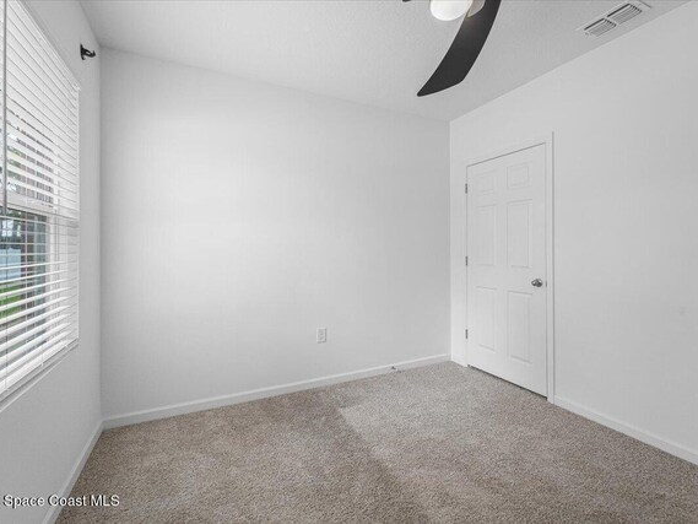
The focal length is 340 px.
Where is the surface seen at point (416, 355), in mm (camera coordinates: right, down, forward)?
(671, 927, 3430)

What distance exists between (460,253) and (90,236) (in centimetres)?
303

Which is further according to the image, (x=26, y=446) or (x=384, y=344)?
(x=384, y=344)

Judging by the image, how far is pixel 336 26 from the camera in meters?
2.08

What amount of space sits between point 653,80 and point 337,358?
2891 millimetres

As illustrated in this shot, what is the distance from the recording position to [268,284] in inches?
108

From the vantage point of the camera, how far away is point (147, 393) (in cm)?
236

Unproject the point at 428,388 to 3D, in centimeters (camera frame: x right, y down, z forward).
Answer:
(67, 107, 292)

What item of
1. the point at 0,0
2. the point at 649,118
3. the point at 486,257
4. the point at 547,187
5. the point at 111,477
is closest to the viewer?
the point at 0,0

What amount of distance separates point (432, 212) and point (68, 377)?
3070 millimetres

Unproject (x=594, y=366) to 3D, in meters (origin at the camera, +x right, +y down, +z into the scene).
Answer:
(1.68, 0.72, 2.38)

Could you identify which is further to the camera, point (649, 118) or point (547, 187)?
point (547, 187)

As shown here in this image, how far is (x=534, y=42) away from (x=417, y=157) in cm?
134

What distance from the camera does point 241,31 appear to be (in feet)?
6.94

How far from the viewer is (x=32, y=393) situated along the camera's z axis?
4.19 ft

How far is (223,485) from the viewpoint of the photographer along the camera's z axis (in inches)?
67.6

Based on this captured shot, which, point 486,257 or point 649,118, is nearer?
point 649,118

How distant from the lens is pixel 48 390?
4.66 ft

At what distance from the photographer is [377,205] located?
10.6ft

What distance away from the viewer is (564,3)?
1.91 meters

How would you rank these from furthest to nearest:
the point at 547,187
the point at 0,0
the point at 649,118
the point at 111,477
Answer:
the point at 547,187 > the point at 649,118 > the point at 111,477 > the point at 0,0

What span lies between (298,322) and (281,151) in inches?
55.2

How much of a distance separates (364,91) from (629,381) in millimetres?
2832
